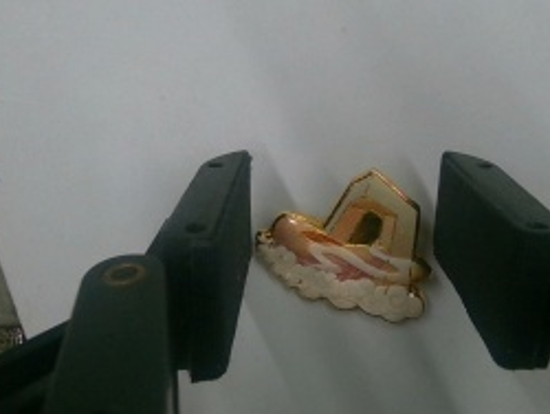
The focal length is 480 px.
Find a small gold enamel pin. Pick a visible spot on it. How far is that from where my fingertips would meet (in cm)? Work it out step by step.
Where the fingertips would meet: at (332, 186), depth ≈ 11.2 cm
Small gold enamel pin: at (344, 258), depth ≈ 10.4 cm
Forward = object depth - fingertip depth = 10.4 - 11.2 = -0.8 cm
Right of the fingertips ≈ 0.2 cm
Down from the fingertips ≈ 1.5 cm
Straight-line distance = sqrt(forward^2 + right^2 + down^2) = sqrt((-0.8)^2 + 0.2^2 + 1.5^2) = 1.7 cm
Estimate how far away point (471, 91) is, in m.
0.118
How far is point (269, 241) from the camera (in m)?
0.108
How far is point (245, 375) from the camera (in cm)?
10.3
